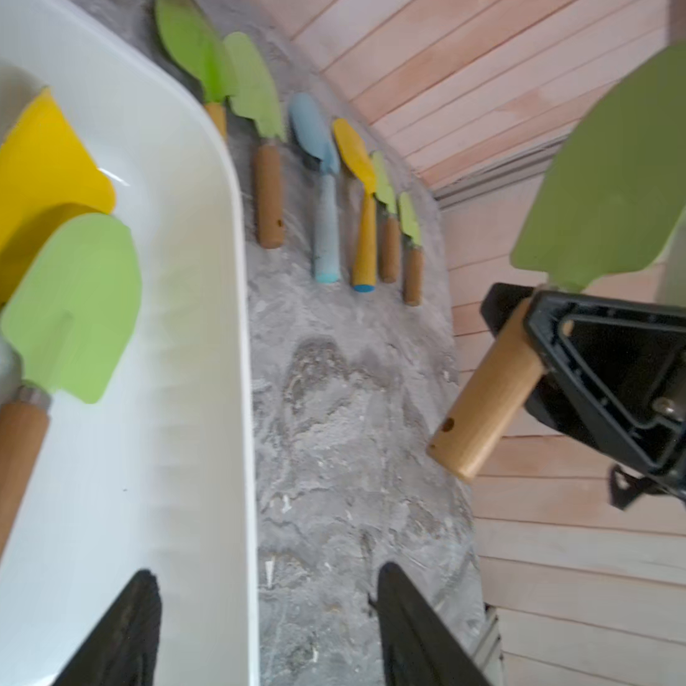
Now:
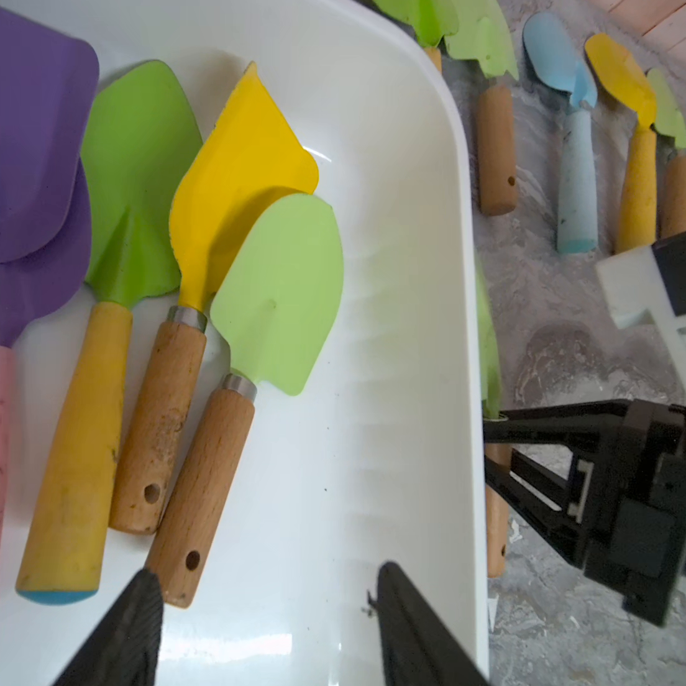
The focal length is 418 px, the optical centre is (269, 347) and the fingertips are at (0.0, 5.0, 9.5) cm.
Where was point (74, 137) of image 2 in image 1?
out of view
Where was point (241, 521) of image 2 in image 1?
[37, 530]
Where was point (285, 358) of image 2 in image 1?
[83, 368]
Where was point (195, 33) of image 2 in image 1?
out of view
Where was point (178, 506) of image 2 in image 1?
out of view
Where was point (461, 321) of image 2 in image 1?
[236, 333]
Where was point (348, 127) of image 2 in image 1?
[141, 158]
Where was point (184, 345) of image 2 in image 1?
out of view
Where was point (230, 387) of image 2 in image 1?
[22, 398]
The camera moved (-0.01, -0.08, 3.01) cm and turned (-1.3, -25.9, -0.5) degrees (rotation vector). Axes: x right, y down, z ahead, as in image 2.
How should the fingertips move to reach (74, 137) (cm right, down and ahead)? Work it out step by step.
Same point in image 1: out of view, so can't triangulate
Depth ≈ 16.2 cm
Right of the camera ≈ -7.6 cm
Down from the camera ≈ -7.6 cm
Offset = (right, down, depth) - fingertips = (-7.6, -7.6, 16.2) - (0.0, 5.0, 9.5) = (-7.6, -12.6, 6.7) cm
If I closed now, would that point be between the fingertips? no
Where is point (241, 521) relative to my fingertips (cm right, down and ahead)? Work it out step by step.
Same point in image 1: (37, 530)
Lens distortion: small
With the camera's turn undone = (37, 530) rotated by (1.3, 25.9, 0.5) degrees = (246, 496)
Shift in y = 496 - 521 = -25 px
Pixels from centre = 496 - 347 = 149 px
Depth = (focal length * move down - pixels from centre * move ahead) / shift = (418 * (-0.08) - 149 * 3.01) / (-25) = (-33.44 - 448.49) / (-25) = -481.93 / (-25) = 19.3 cm
Right of the camera ≈ -1.3 cm
Down from the camera ≈ 7.5 cm
Offset = (right, down, depth) - fingertips = (-1.3, 7.5, 19.3) - (0.0, 5.0, 9.5) = (-1.3, 2.5, 9.8) cm
If I closed now, would that point be between the fingertips? no
